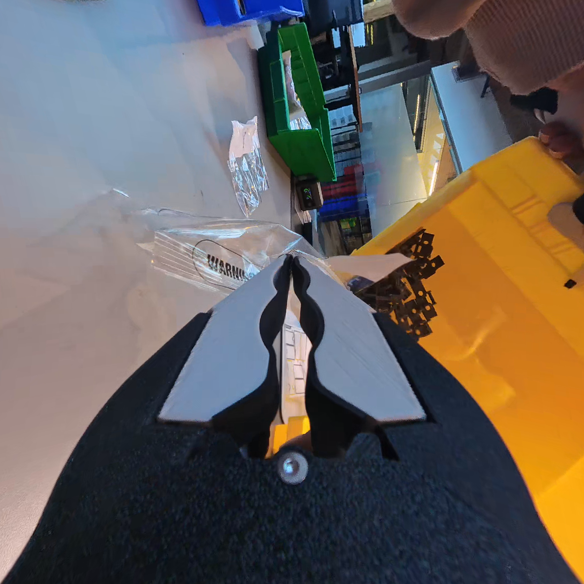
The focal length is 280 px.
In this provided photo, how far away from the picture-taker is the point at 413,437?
6.1 centimetres

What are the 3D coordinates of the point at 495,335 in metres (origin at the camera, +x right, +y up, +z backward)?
(0.204, -0.043, -0.278)

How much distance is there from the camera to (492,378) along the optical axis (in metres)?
0.273

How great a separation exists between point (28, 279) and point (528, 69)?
0.936 feet

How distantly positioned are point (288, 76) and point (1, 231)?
24.14 inches

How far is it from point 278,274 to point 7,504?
0.521 ft

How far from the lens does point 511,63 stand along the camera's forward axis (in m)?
0.149

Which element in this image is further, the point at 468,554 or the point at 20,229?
the point at 20,229

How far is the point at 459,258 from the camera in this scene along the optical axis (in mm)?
287

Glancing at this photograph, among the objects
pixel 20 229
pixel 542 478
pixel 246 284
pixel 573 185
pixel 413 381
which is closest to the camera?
pixel 413 381

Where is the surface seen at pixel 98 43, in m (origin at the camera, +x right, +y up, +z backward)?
(-0.139, 0.179, -0.200)

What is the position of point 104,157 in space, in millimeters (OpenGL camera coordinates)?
(-131, 94, -195)

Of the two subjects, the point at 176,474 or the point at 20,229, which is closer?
the point at 176,474

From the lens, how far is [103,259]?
187 millimetres

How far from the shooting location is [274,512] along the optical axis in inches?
1.84

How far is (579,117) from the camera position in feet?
0.546

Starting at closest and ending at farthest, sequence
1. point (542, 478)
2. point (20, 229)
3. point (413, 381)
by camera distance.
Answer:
1. point (413, 381)
2. point (20, 229)
3. point (542, 478)

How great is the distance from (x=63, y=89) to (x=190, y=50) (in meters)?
0.211

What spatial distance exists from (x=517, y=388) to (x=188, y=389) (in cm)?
32.4

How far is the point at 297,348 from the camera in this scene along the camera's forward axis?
0.542 m

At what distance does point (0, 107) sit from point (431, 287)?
1.098ft

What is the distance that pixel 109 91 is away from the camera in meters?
0.206

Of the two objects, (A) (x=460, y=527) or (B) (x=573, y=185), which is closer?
(A) (x=460, y=527)
